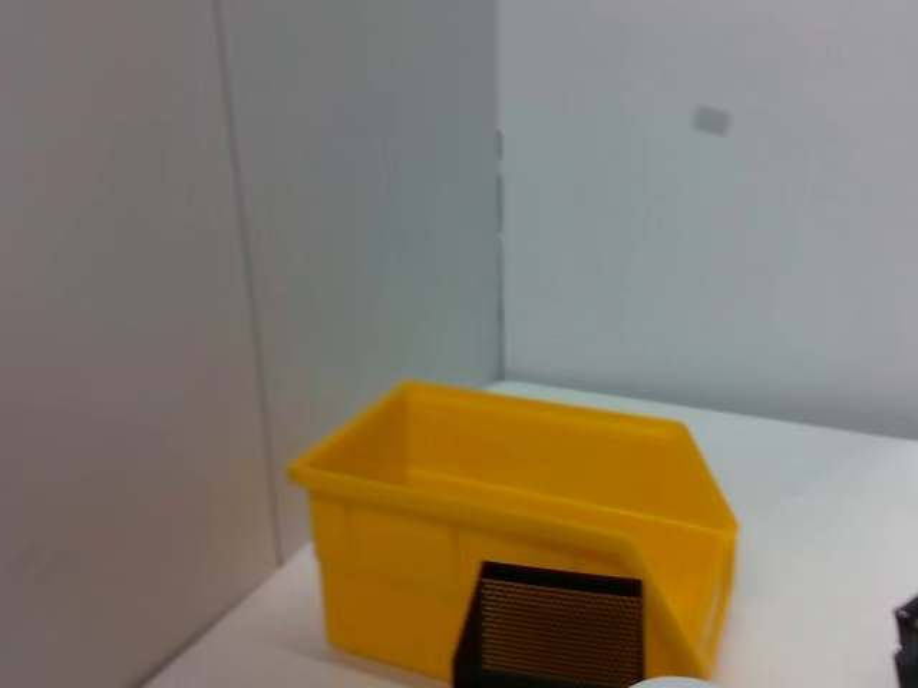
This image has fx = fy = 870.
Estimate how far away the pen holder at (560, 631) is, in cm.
38.4
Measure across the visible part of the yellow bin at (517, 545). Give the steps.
Real size ≈ 24.0 cm
Edges: (312, 520), (735, 562)
Apparent size = √((735 − 312)² + (562 − 520)²) = 425 px
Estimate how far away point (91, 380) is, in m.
0.426
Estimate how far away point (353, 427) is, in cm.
50.6
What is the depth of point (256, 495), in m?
0.555
